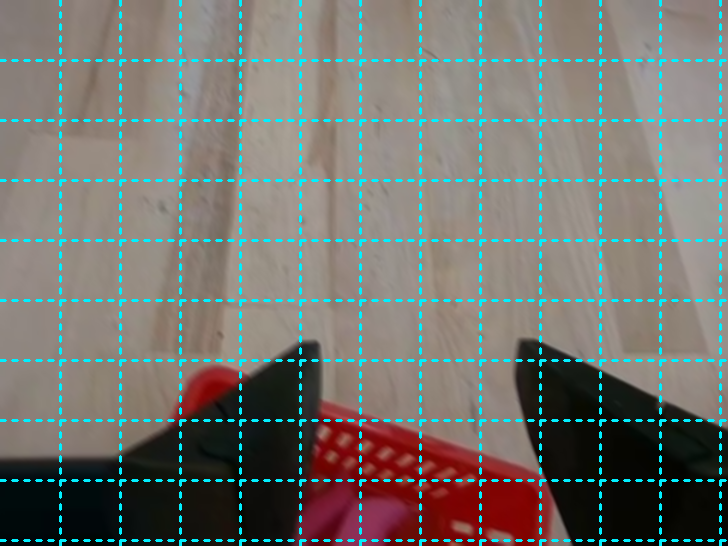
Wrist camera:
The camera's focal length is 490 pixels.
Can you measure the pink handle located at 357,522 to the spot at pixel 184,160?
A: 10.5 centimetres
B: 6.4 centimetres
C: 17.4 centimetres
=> C
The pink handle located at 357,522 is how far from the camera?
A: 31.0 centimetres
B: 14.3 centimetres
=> B
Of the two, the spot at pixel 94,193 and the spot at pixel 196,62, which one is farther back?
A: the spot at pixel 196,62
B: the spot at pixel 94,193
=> A
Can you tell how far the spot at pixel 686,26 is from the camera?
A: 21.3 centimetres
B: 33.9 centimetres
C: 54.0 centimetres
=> B
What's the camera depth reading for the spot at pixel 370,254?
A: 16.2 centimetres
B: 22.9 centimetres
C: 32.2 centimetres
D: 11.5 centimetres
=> B
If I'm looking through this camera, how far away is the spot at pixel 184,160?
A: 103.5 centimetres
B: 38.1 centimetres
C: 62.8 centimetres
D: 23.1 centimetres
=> D
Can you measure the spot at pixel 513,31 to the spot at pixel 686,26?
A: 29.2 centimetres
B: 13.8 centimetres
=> B
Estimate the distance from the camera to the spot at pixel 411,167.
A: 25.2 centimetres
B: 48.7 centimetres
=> A
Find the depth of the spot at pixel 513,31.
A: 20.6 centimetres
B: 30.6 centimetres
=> B
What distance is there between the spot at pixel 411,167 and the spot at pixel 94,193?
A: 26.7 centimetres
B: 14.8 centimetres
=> B
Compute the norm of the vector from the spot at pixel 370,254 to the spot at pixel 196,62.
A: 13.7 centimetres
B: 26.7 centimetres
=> A
